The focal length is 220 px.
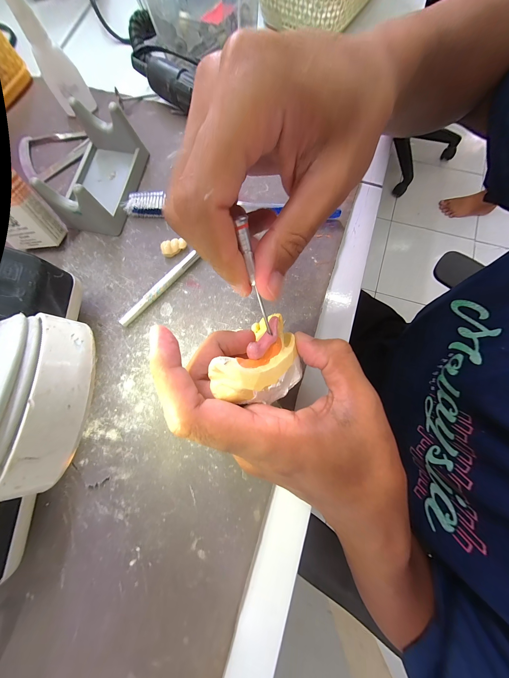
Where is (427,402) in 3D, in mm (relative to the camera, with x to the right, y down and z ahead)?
(204, 74, 260)

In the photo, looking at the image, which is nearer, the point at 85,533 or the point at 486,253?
the point at 85,533

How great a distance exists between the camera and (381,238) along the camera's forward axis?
108.1cm

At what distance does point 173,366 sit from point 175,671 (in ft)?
0.644

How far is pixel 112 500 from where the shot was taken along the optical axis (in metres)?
0.155

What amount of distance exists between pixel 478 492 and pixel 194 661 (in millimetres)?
228

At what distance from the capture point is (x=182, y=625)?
0.139 meters

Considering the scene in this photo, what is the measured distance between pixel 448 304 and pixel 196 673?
0.379 metres

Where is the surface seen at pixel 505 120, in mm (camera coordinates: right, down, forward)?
(218, -189, 191)

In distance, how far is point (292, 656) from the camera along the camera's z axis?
457 mm

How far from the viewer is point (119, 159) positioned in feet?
0.698

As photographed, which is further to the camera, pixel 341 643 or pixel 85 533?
pixel 341 643

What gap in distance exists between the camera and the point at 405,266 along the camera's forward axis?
103.4cm

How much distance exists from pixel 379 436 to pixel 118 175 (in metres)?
0.298

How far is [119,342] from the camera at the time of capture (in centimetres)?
18.0

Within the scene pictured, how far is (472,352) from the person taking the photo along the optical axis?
0.223 m

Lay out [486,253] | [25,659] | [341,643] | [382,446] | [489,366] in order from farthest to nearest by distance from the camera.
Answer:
[486,253]
[341,643]
[489,366]
[25,659]
[382,446]

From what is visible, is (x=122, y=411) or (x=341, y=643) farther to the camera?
(x=341, y=643)

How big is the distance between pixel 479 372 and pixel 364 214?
0.178 meters

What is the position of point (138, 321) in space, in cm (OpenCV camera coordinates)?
(-9.7, -1.5, 18.4)

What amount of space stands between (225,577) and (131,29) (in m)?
0.504

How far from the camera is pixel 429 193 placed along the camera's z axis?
1.060 m

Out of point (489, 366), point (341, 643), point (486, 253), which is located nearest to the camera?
point (489, 366)
